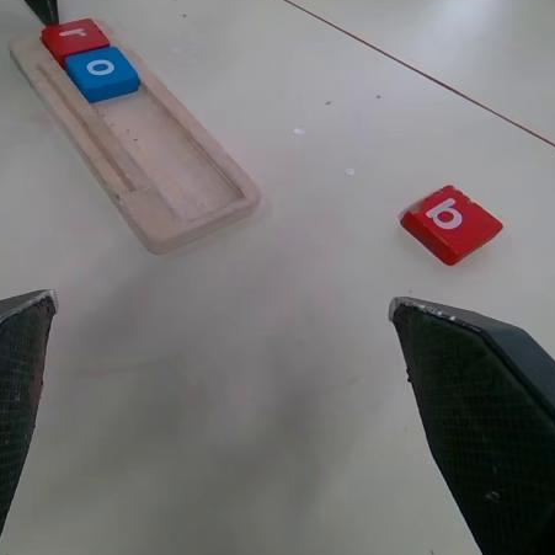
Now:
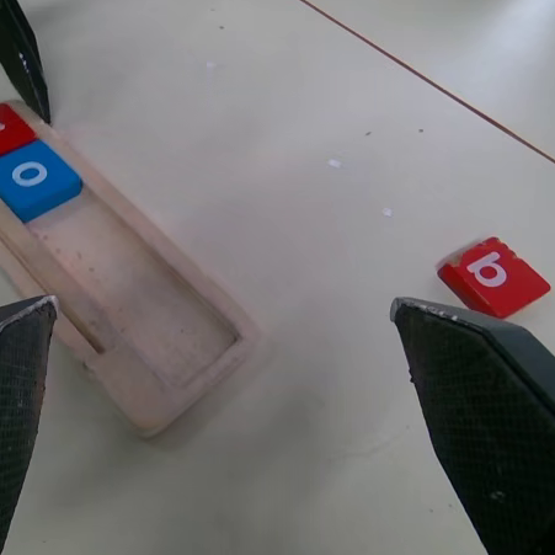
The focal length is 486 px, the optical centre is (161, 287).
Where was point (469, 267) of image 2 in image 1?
[428, 213]
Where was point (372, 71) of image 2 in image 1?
[327, 46]
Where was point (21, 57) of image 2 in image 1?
moved
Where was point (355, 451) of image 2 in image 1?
[335, 382]
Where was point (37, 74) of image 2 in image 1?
moved
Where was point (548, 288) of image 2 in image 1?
[500, 227]
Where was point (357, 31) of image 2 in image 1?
[310, 10]
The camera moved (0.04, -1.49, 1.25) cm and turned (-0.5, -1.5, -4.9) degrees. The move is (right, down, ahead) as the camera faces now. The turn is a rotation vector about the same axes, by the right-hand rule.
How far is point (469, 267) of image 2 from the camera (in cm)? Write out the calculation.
Match in image 1: (428, 213)
Lens distortion: small
Without the rotation = (428, 213) rotated by (0.5, 1.5, 4.9) degrees = (451, 232)
Parallax in y = 232 − 267 = -35 px
Pixels from centre = 232 − 287 = -55 px
Depth = (focal length × move down − pixels from centre × move ahead) / parallax = (486 × (-1.49) − (-55) × 1.25) / (-35) = (-724.14 − (-68.75)) / (-35) = -655.39 / (-35) = 18.7 cm
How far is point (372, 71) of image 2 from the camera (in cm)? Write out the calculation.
Match in image 1: (327, 46)
Lens distortion: small
Without the rotation = (327, 46) rotated by (0.5, 1.5, 4.9) degrees = (363, 54)
Parallax in y = 54 − 71 = -17 px
Pixels from centre = 54 − 287 = -233 px
Depth = (focal length × move down − pixels from centre × move ahead) / parallax = (486 × (-1.49) − (-233) × 1.25) / (-17) = (-724.14 − (-291.25)) / (-17) = -432.89 / (-17) = 25.5 cm
